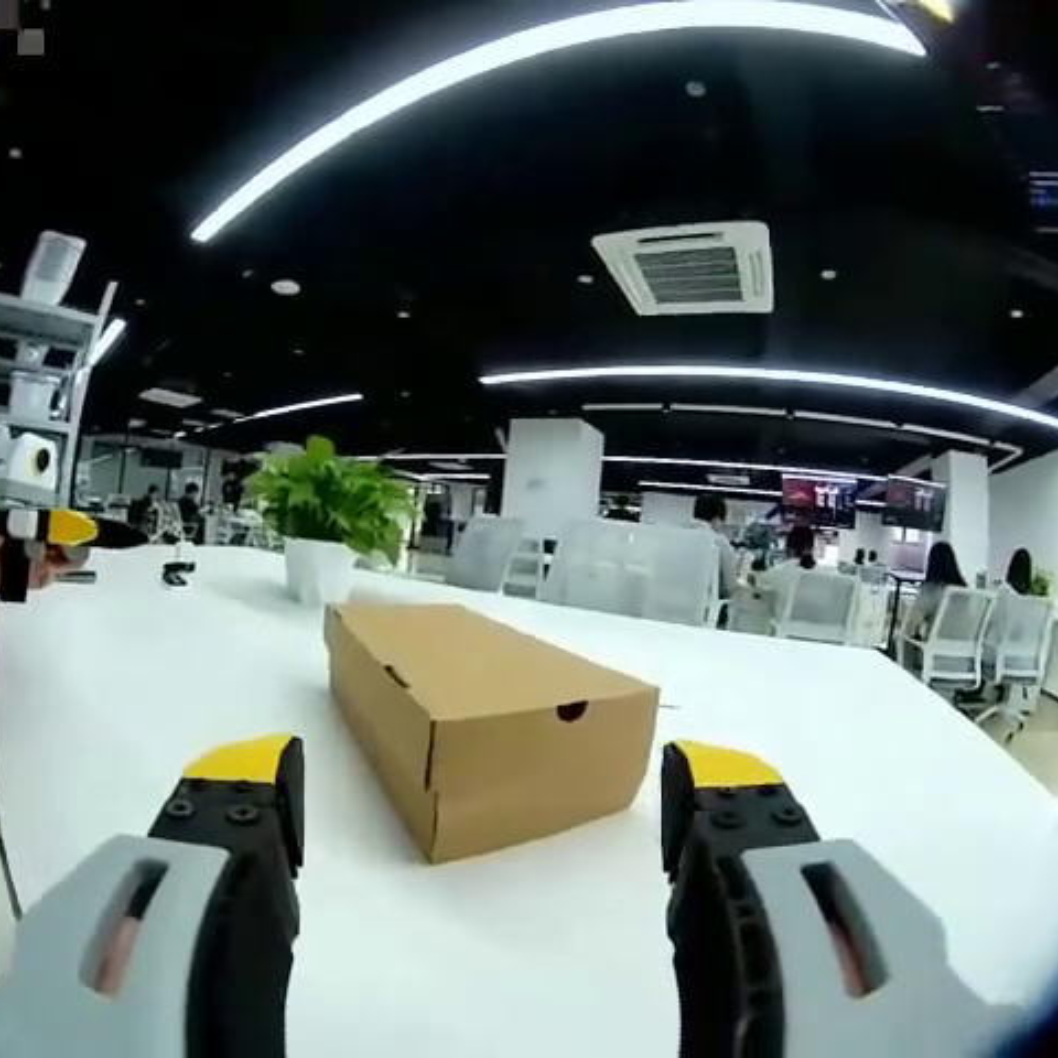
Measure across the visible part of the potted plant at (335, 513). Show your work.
True span ~ 27.3 cm
Endpoints: (281, 537), (405, 483)
Span in pixels = sqrt((405 - 281)**2 + (537 - 483)**2) = 135 px
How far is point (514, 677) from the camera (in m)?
0.274
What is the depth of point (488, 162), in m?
1.715
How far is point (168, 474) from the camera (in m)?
4.928
